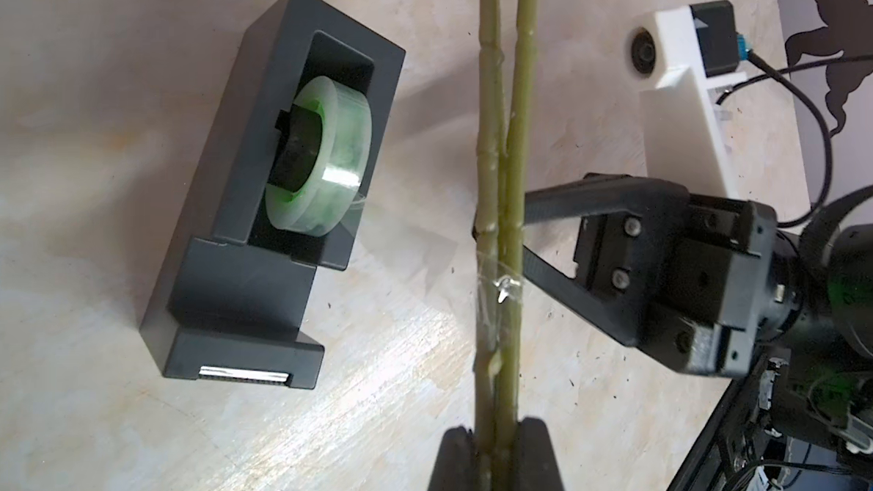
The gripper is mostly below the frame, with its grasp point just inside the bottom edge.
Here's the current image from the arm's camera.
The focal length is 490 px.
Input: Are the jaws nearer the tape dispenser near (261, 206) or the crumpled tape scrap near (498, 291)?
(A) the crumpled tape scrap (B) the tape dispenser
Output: (A) the crumpled tape scrap
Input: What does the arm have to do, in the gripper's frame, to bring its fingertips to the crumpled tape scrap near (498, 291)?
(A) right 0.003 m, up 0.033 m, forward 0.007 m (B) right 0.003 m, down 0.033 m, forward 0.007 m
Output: (A) right 0.003 m, up 0.033 m, forward 0.007 m
